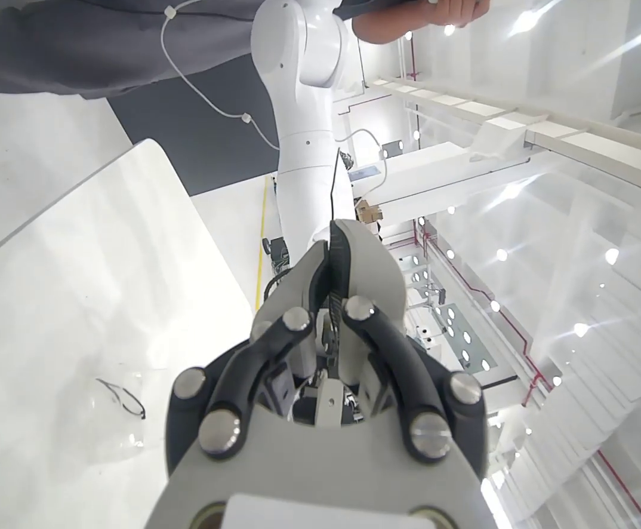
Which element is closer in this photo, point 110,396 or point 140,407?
point 110,396

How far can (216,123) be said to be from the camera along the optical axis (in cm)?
152.6

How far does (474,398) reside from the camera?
2.70 inches

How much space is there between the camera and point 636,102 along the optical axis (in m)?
2.098

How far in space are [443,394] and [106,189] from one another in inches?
21.02

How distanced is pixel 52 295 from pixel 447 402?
1.346 ft

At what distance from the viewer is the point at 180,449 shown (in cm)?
6.4

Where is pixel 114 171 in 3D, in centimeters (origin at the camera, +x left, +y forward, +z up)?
(34.7, 45.9, 15.7)

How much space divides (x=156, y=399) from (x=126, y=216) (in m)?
0.297

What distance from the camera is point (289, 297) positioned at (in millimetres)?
101

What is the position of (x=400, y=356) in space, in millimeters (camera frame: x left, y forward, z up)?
(-21, 76, -24)

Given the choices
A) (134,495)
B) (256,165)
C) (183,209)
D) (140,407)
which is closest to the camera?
(134,495)

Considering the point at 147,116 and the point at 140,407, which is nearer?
the point at 140,407

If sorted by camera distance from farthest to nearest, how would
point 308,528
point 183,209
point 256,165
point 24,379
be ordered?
point 256,165 → point 183,209 → point 24,379 → point 308,528

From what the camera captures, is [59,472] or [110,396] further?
[110,396]

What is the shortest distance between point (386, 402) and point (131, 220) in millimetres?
535

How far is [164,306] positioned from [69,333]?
7.77 inches

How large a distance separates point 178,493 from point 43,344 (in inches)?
13.95

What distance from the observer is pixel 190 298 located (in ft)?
2.019

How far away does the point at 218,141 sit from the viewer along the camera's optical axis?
159.6cm

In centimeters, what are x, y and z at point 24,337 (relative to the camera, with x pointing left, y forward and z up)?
(29.4, 26.8, -7.5)

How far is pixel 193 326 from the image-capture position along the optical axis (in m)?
0.599

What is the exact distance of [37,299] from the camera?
0.952ft
